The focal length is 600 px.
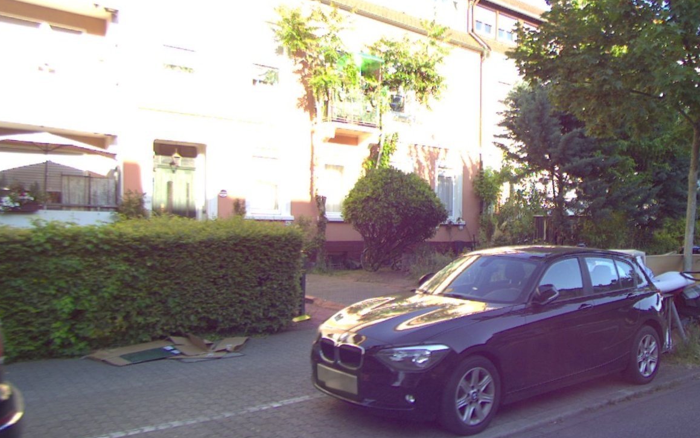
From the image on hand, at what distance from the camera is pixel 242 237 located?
341 inches

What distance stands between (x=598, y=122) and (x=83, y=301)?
8082 mm

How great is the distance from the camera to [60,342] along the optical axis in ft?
24.9

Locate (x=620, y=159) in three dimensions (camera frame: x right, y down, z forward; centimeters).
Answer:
(655, -140, 1402)

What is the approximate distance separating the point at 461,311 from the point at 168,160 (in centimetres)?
1344

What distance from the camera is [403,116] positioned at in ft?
65.9

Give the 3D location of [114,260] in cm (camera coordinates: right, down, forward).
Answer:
(-289, 50, 774)

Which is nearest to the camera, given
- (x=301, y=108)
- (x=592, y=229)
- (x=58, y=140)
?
(x=58, y=140)

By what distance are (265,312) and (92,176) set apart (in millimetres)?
6849

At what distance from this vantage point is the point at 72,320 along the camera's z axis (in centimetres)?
756

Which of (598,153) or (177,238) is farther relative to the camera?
(598,153)

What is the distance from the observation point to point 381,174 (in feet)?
51.5

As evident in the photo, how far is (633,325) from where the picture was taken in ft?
19.5

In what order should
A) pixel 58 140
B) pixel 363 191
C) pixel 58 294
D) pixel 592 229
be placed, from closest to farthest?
pixel 58 294 → pixel 58 140 → pixel 592 229 → pixel 363 191

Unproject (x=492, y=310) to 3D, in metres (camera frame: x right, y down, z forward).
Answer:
(1.16, 0.72, 4.80)

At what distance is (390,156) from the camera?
19078mm

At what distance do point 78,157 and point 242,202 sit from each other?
3.91 metres

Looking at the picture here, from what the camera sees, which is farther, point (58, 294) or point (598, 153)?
point (598, 153)

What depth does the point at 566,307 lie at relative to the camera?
5.30 meters

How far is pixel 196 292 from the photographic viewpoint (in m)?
8.32

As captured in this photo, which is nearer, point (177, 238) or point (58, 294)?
point (58, 294)

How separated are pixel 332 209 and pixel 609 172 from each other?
857 centimetres

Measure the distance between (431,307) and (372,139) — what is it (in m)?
13.7
